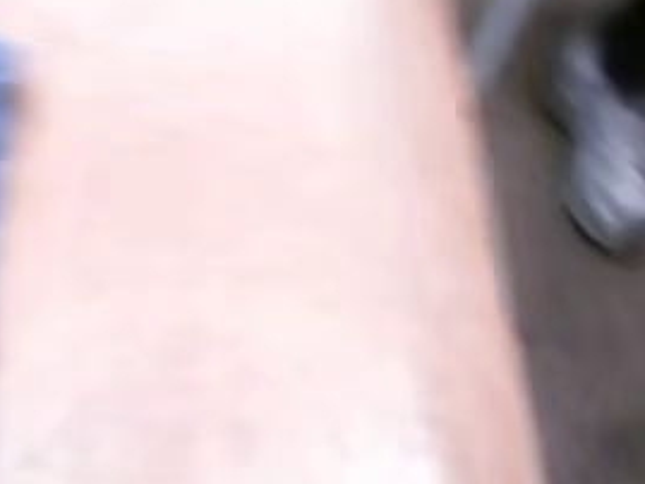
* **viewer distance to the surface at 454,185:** 20.5 cm
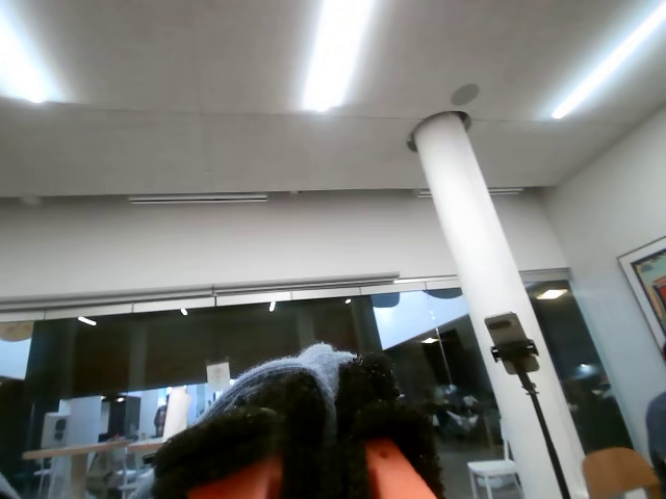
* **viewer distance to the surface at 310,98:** 181.2 cm
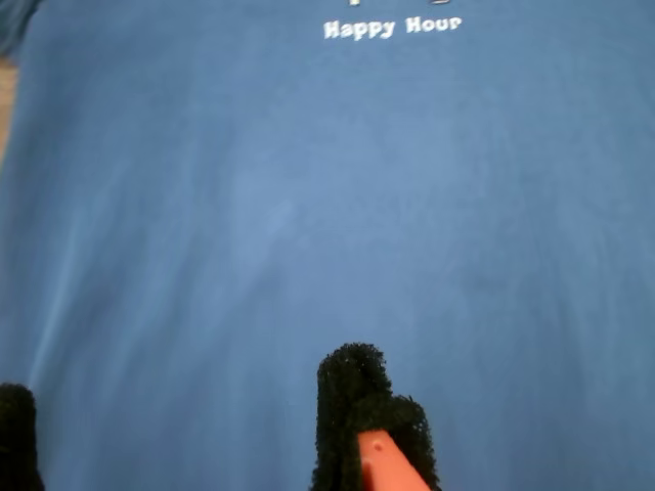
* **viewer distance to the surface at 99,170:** 18.5 cm
